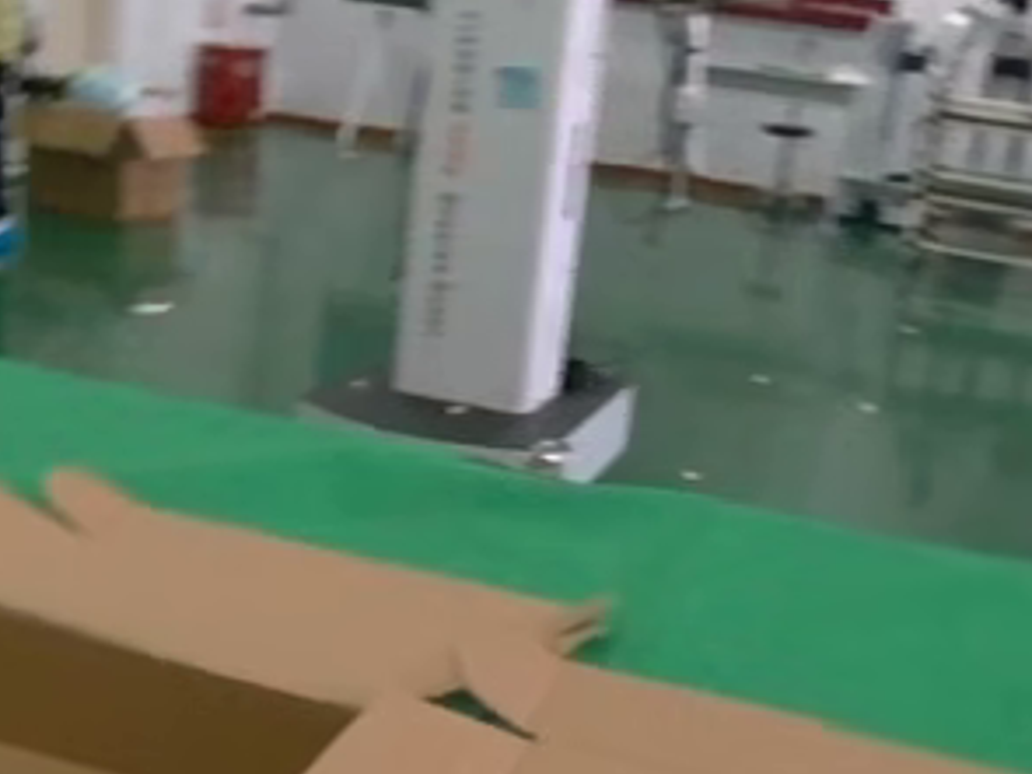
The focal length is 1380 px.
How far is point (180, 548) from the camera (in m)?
0.668
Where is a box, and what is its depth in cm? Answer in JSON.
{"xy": [103, 166], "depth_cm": 524.5}
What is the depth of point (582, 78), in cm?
256.6
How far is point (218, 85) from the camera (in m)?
7.014
